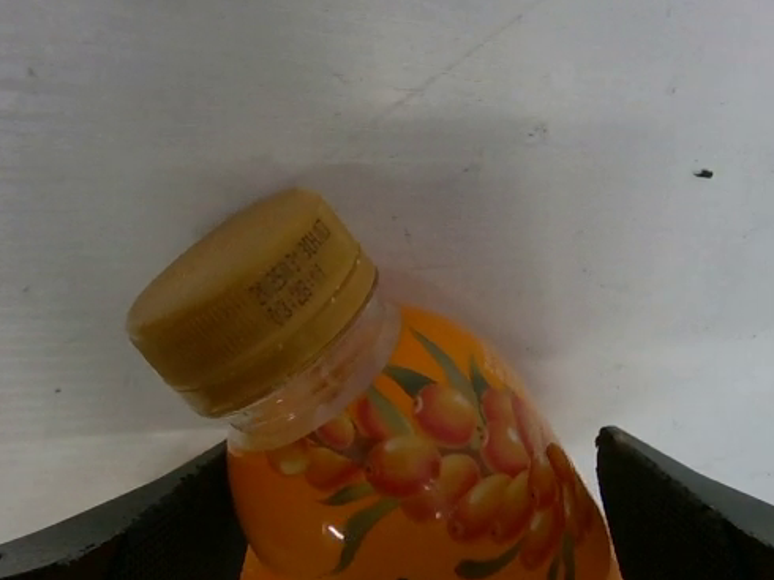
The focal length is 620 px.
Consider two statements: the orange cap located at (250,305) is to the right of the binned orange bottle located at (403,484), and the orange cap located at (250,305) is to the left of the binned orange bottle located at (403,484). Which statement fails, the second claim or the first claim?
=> The first claim.
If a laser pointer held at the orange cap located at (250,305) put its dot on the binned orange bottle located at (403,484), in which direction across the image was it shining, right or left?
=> Right.
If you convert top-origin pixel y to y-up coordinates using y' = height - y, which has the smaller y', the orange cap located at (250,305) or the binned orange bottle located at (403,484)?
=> The binned orange bottle.
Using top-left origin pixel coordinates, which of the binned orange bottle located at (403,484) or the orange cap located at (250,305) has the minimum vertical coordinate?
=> The orange cap.
